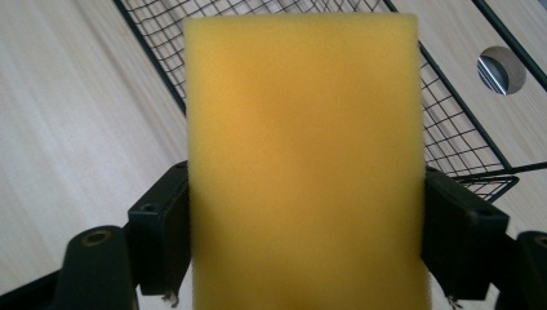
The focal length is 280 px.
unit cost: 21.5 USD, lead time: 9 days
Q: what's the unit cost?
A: The unit cost is 21.5 USD.
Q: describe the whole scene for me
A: A gripper with two black fingers is holding a yellow foam block, probably a sponge, close to the camera. Behind it is a dark wire mesh basket on a pale wood-look surface. There's a round hole in the surface off to the right.
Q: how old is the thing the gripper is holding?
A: can't tell from a photo
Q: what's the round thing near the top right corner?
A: a round hole in the wood-look surface
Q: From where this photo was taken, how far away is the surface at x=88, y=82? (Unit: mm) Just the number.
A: 232
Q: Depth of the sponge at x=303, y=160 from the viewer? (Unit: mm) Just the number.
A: 72
